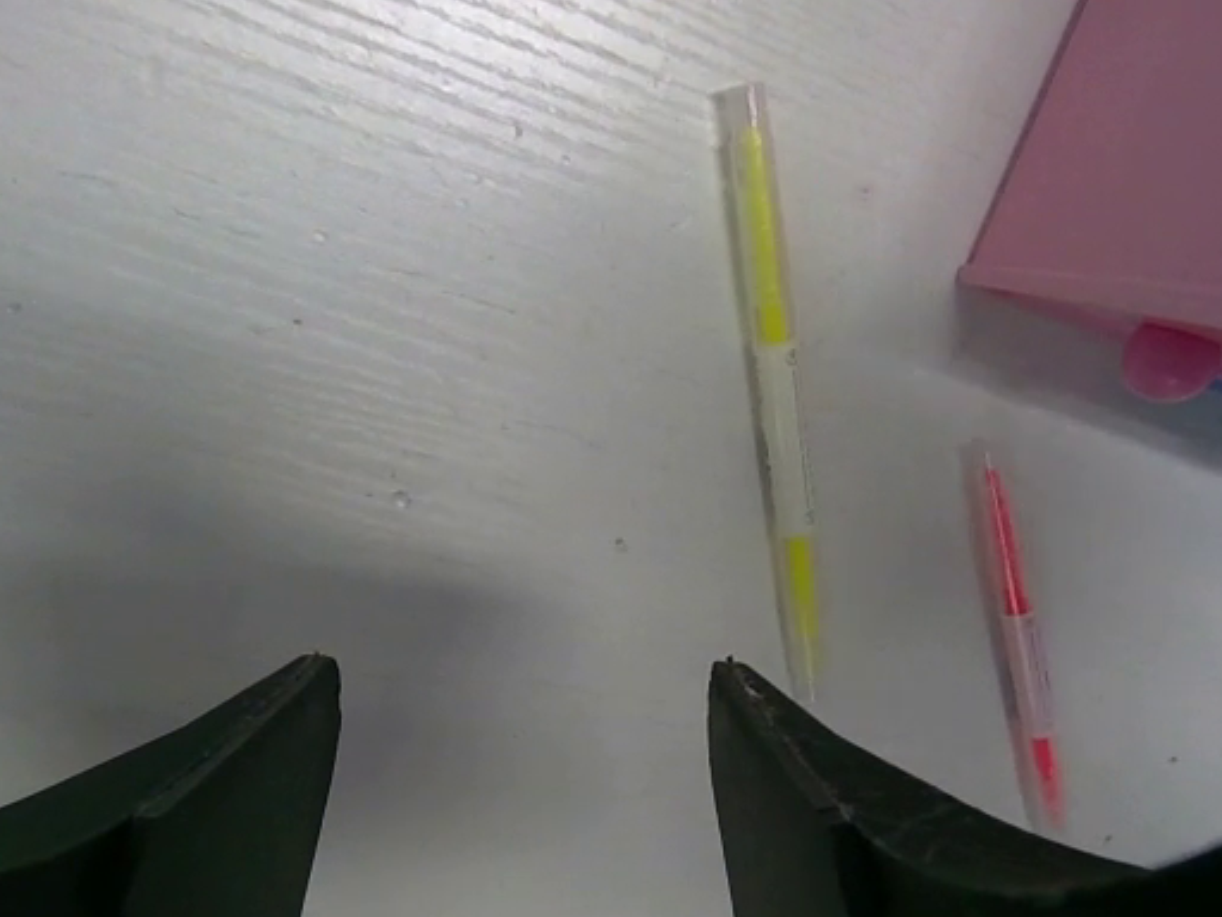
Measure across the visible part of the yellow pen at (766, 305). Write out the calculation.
Physical size: about 15.5 cm
Edge pixels: (740, 87), (815, 696)
Size in the image = sqrt((815 - 740)^2 + (696 - 87)^2) = 614 px
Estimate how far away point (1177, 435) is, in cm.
26.6
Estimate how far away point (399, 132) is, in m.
0.18
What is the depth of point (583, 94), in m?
0.19
